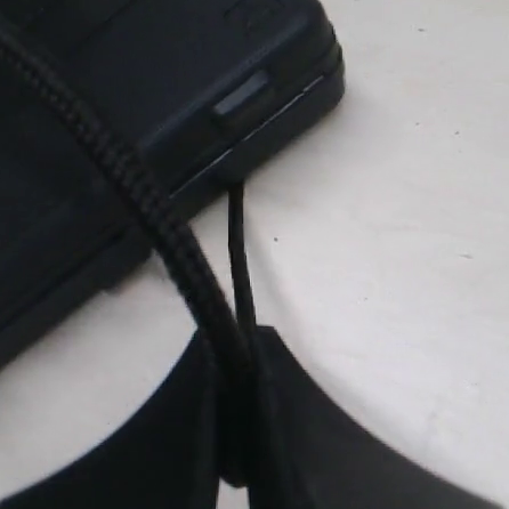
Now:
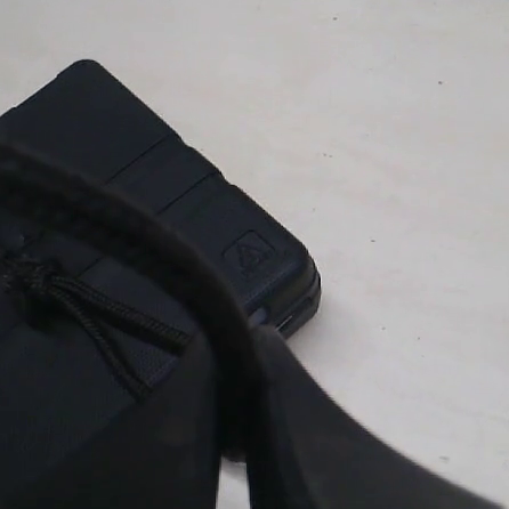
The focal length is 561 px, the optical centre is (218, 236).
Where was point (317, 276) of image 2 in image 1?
[337, 47]
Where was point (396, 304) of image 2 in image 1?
[436, 96]
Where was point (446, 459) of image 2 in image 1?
[466, 254]
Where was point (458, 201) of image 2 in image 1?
out of view
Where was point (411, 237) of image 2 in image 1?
[467, 23]
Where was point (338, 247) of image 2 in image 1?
[378, 37]
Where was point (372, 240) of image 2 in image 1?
[420, 28]
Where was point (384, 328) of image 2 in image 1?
[417, 121]
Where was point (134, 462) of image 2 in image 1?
on the gripper
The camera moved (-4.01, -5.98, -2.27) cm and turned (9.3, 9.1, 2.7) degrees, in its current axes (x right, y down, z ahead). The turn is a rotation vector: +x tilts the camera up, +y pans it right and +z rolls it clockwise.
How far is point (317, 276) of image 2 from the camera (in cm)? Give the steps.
Match in image 1: (337, 47)
Lens distortion: small
With the camera's turn undone = (337, 47) rotated by (-9.3, -9.1, -2.7) degrees = (237, 144)
Parallax in y = 144 − 276 = -132 px
Pixels from centre = 144 − 236 = -92 px
Depth = (focal length × move down − pixels from centre × move ahead) / parallax = (561 × (-5.98) − (-92) × (-2.27)) / (-132) = (-3354.78 − 208.84) / (-132) = -3563.62 / (-132) = 27.0 cm
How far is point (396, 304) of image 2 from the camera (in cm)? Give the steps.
Match in image 1: (436, 96)
Lens distortion: small
With the camera's turn undone = (436, 96) rotated by (-9.3, -9.1, -2.7) degrees = (330, 187)
Parallax in y = 187 − 304 = -117 px
Pixels from centre = 187 − 236 = -49 px
Depth = (focal length × move down − pixels from centre × move ahead) / parallax = (561 × (-5.98) − (-49) × (-2.27)) / (-117) = (-3354.78 − 111.23) / (-117) = -3466.01 / (-117) = 29.6 cm
